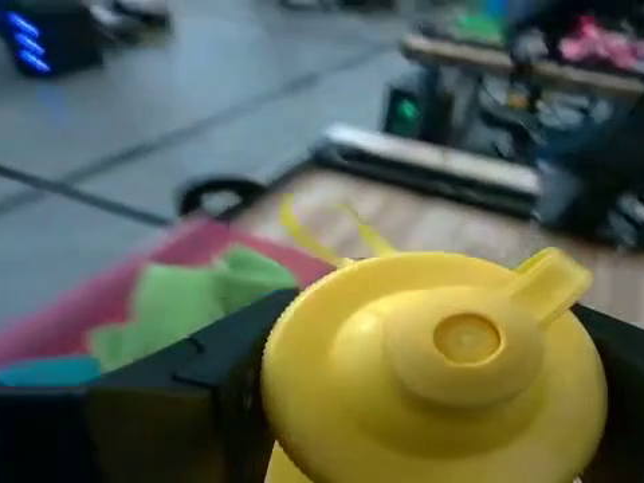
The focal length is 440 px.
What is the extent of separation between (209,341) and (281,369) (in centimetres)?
1.5

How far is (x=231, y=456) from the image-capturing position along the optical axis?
0.231 ft

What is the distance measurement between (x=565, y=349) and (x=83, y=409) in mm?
65

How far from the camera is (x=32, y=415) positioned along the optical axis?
38mm

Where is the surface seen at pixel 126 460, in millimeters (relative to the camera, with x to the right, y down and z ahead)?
(-20, 23, 47)

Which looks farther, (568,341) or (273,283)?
(273,283)

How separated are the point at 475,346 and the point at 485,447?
0.046 feet

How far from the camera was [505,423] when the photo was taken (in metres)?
0.057

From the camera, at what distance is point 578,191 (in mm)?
505

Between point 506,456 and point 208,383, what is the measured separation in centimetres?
4.3

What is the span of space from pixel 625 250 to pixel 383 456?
591 mm

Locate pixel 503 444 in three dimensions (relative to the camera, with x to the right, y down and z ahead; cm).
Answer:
(2.6, 2.9, 5.9)

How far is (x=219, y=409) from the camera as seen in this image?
2.59 inches

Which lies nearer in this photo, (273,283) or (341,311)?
(341,311)

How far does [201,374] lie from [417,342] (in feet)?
0.103

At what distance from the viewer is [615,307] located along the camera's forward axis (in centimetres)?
44.3

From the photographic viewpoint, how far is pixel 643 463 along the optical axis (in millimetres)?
60

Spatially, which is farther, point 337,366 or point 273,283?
point 273,283

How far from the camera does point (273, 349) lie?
7.2 centimetres

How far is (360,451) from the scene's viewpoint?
0.200 feet

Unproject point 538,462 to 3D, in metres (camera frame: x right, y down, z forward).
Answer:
(0.030, 0.031, 0.058)
